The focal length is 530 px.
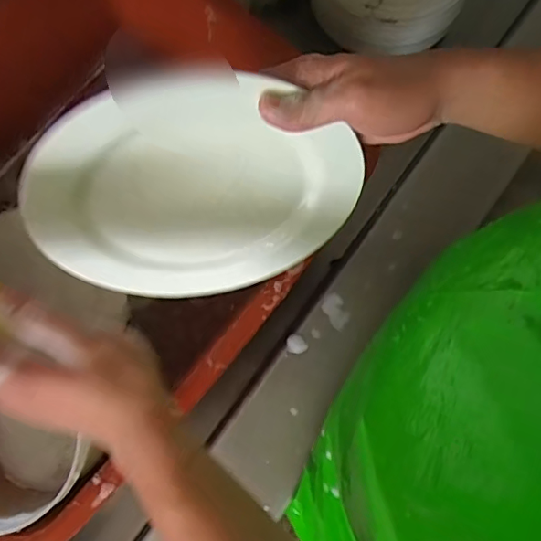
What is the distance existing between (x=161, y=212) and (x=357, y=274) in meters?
0.271

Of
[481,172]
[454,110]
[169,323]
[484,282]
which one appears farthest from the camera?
[169,323]

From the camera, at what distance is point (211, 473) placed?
0.338m

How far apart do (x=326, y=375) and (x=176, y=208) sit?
27.8cm

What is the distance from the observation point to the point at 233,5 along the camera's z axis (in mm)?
567

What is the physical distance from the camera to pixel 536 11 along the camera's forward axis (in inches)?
26.30

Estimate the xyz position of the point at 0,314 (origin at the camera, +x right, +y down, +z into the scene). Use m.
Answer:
(-0.147, 0.024, 0.288)

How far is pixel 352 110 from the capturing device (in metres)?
0.303

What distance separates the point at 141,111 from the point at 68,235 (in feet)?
0.422

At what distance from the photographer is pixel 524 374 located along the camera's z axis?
218 mm

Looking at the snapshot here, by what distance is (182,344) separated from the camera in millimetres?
647

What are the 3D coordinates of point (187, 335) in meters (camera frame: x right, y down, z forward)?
(-0.101, 0.080, 0.650)

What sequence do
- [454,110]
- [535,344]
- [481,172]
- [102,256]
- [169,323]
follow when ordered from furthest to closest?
[169,323]
[481,172]
[102,256]
[454,110]
[535,344]

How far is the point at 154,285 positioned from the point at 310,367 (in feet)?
0.685

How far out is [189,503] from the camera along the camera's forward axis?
1.025 ft

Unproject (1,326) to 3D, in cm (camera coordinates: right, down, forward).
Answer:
(-14.6, 3.0, 28.7)

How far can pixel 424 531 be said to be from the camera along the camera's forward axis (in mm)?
218

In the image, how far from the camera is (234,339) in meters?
0.505

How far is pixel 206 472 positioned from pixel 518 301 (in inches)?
8.34

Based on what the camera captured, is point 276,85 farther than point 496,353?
Yes

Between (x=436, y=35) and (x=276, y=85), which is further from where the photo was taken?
(x=436, y=35)

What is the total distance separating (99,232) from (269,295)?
0.177 metres
